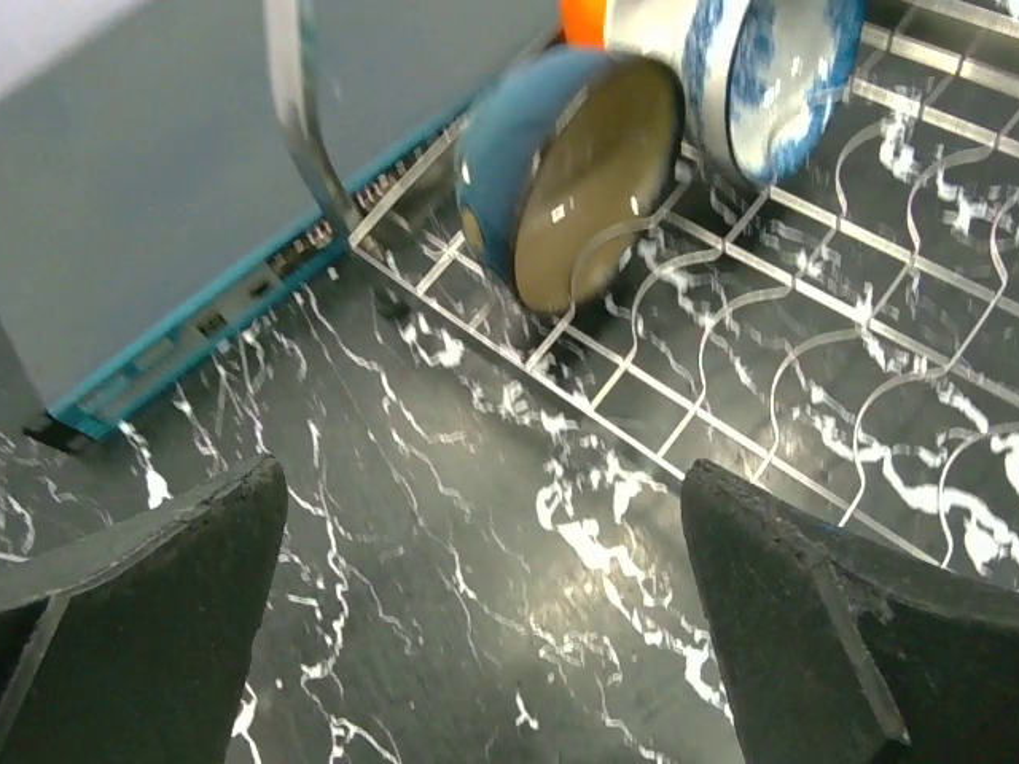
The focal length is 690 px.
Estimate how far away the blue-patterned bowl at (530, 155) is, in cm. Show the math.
Physical span ~ 10.3 cm
Edge pixels: (493, 272), (629, 55)
Span in the image = sqrt((629 - 493)**2 + (272 - 55)**2) = 256 px
Distance from the camera = focal length * physical span / span in the image = 690 * 10.3 / 256 = 27.8 cm
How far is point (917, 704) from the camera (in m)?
0.067
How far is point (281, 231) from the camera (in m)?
0.411
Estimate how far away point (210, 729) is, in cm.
10.9
